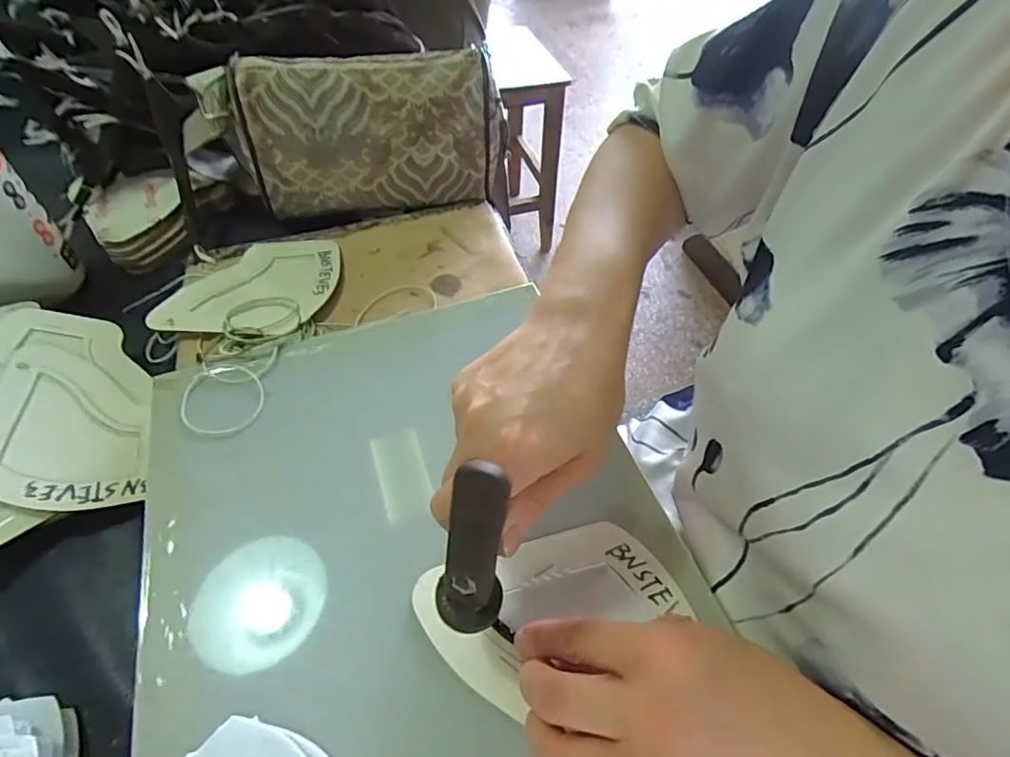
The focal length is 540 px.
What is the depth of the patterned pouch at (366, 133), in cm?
50.4
